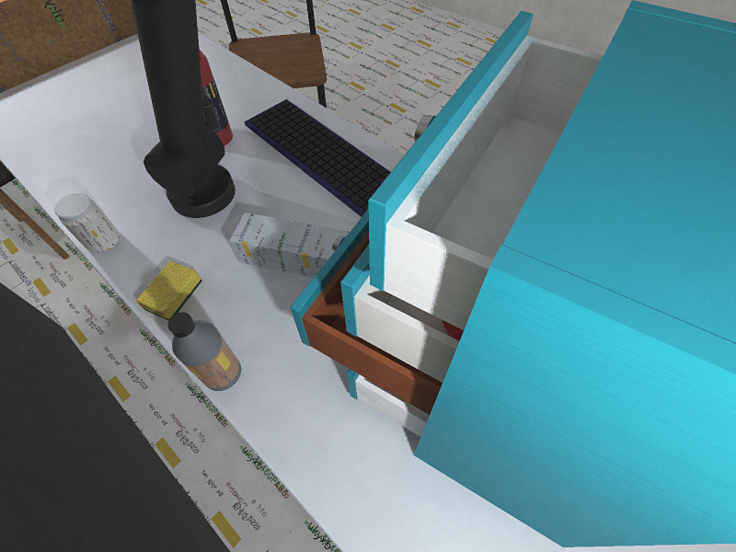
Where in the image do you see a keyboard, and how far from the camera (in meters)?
(320, 154), 0.948 meters

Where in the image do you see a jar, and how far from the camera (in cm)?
[86, 222], 75.7 cm

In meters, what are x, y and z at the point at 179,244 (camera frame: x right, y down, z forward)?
(-0.373, -0.063, 0.834)

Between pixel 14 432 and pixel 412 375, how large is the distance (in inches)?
29.01

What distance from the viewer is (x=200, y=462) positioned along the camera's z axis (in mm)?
1421

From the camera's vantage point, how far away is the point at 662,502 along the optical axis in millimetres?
299

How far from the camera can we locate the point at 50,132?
1030mm

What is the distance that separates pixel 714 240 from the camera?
21.4cm

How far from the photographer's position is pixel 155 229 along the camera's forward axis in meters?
0.85

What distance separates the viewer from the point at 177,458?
142.8 cm

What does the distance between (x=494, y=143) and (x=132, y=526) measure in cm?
96.6

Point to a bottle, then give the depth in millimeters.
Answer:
[204, 351], 567 millimeters

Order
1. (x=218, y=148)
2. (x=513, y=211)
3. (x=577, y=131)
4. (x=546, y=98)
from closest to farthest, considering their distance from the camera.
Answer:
(x=577, y=131) → (x=513, y=211) → (x=546, y=98) → (x=218, y=148)

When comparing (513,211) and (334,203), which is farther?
(334,203)

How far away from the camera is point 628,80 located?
29.1 cm

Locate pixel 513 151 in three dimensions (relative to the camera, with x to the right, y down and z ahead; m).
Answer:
(0.147, -0.125, 0.422)

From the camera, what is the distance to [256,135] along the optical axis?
3.322ft

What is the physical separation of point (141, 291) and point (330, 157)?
0.47 m

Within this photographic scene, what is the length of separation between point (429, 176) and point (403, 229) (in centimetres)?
5.2

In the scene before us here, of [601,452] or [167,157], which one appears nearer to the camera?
[601,452]

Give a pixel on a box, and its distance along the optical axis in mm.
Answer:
[283, 244], 744 mm
